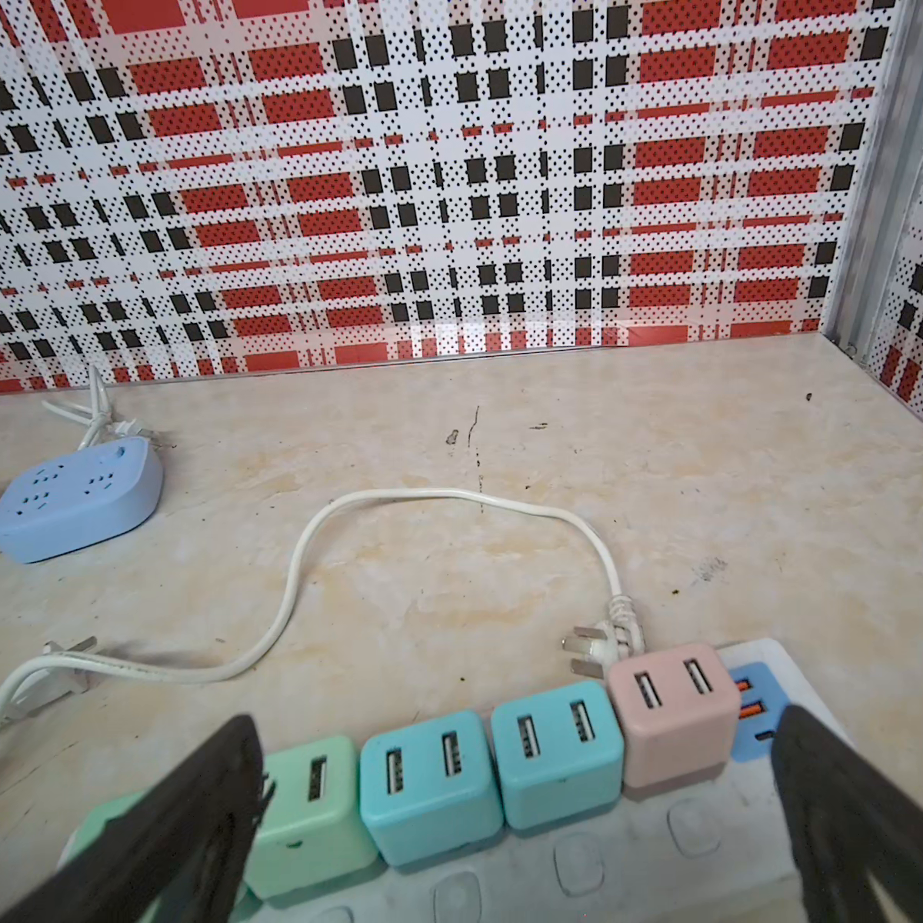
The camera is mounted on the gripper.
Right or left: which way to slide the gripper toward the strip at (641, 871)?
Right.
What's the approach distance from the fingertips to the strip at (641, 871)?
~1.3 inches.
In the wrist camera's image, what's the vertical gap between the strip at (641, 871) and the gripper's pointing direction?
4.3 inches down.
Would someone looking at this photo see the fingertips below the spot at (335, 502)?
Yes.
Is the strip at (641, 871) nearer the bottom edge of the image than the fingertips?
Yes.
